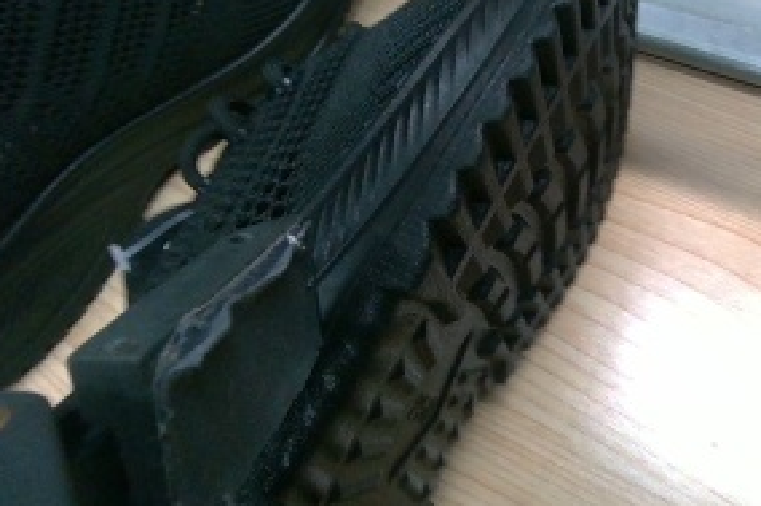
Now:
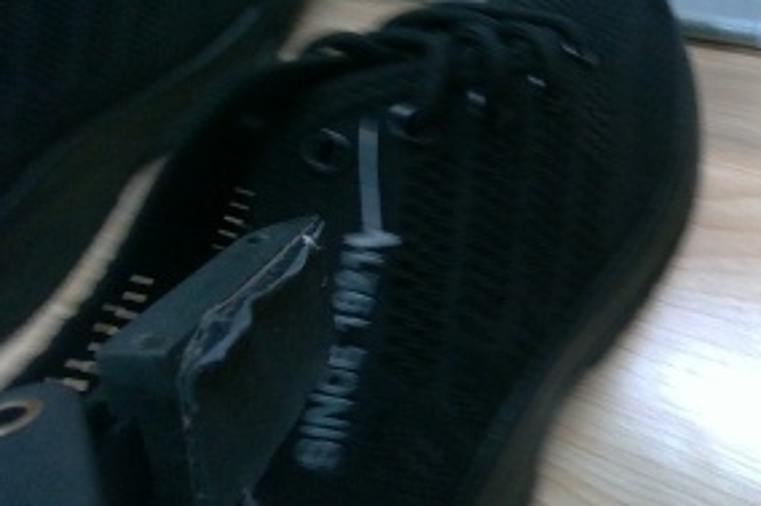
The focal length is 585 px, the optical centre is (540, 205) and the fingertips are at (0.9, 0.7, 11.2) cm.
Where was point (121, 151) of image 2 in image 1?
[149, 164]
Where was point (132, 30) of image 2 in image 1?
[166, 22]
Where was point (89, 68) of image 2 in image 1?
[114, 67]
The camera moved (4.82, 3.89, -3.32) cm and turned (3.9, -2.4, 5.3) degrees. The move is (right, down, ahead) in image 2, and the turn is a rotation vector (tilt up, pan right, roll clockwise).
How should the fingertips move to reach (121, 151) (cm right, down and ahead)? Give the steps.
In image 1: (149, 164)
Lens distortion: small
With the camera's turn undone = (149, 164) rotated by (-3.9, 2.4, -5.3) degrees = (183, 239)
Shift in y = 239 − 151 = 88 px
Pixels from centre = 239 − 205 = 34 px
Depth = (focal length × move down − pixels from centre × move ahead) / shift = (585 × 3.89 − 34 × (-3.32)) / 88 = (2275.65 − (-112.88)) / 88 = 2388.53 / 88 = 27.1 cm
Right of the camera ≈ -19.6 cm
Down from the camera ≈ -2.6 cm
From the fingertips = (right, down, depth) − fingertips = (-19.6, -2.6, 27.1) − (0.9, 0.7, 11.2) = (-20.5, -3.3, 15.9) cm
Between the fingers? no
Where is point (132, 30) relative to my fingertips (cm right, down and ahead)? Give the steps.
In image 1: (166, 22)
Lens distortion: small
With the camera's turn undone = (166, 22) rotated by (-3.9, 2.4, -5.3) degrees = (193, 101)
Shift in y = 101 − 30 = 71 px
Pixels from centre = 101 − 205 = -104 px
Depth = (focal length × move down − pixels from centre × move ahead) / shift = (585 × 3.89 − (-104) × (-3.32)) / 71 = (2275.65 − 345.28) / 71 = 1930.37 / 71 = 27.2 cm
Right of the camera ≈ -19.2 cm
Down from the camera ≈ -8.3 cm
From the fingertips = (right, down, depth) − fingertips = (-19.2, -8.3, 27.2) − (0.9, 0.7, 11.2) = (-20.1, -9.0, 16.0) cm
Between the fingers? no
